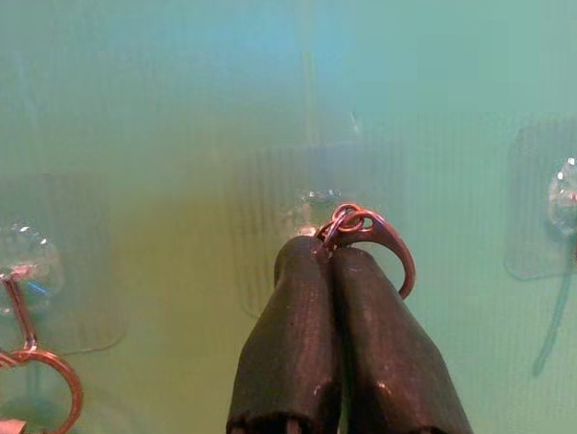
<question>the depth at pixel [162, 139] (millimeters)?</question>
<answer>about 107 millimeters</answer>
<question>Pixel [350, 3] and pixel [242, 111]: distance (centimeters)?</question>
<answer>about 4 centimeters</answer>
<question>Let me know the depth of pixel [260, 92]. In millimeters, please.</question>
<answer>about 107 millimeters</answer>
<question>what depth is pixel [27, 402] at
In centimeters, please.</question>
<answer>about 12 centimeters</answer>
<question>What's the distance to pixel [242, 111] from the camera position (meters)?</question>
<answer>about 0.11 meters</answer>
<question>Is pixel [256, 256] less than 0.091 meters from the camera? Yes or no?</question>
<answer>no</answer>
